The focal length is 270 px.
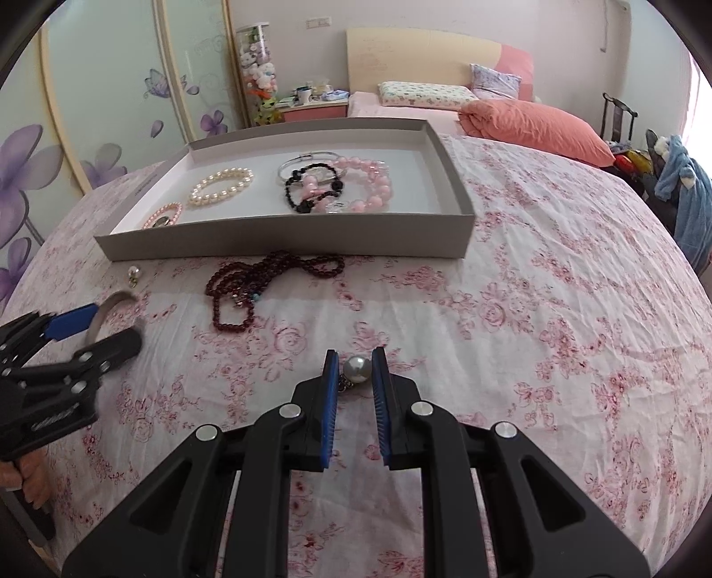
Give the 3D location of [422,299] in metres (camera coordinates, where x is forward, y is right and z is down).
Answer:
(0.152, 0.038, 0.006)

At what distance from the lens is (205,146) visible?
302 mm

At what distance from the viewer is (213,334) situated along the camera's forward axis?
142 mm

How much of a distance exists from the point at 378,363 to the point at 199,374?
0.319 ft

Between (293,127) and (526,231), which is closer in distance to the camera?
(526,231)

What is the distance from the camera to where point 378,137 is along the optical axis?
0.288 meters

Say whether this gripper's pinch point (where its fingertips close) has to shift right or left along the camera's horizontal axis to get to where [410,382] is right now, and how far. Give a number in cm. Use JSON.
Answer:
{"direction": "right", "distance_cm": 1.8}

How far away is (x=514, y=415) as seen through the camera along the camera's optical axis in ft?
0.343

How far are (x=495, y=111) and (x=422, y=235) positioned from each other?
1.096 m

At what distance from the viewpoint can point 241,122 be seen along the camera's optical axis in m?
1.790

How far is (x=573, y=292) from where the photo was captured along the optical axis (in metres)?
0.147

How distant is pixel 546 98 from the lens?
1.517m

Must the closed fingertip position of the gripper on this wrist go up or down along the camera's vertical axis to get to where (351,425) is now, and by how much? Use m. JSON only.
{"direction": "down", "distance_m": 0.023}

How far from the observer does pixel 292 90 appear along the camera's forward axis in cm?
169.6

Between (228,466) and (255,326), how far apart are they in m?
0.091

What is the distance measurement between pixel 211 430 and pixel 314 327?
8.4 centimetres

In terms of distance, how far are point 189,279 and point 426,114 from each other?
1.588m

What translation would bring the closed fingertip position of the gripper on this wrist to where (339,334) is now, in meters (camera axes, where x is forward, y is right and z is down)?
(0.011, -0.010, -0.013)

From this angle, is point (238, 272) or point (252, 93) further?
point (252, 93)

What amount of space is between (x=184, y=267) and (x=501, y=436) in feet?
0.707

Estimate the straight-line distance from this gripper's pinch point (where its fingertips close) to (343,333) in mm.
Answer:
19

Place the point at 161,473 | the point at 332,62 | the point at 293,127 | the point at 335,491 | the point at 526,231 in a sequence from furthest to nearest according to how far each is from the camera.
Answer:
the point at 332,62 → the point at 293,127 → the point at 526,231 → the point at 335,491 → the point at 161,473

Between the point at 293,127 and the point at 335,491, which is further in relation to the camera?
the point at 293,127

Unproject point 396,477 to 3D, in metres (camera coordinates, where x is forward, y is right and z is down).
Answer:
(0.093, 0.017, 0.078)

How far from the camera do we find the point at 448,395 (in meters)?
0.115

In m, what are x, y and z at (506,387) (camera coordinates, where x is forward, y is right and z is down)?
(0.114, 0.074, 0.049)

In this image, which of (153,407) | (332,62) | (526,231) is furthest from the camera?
(332,62)
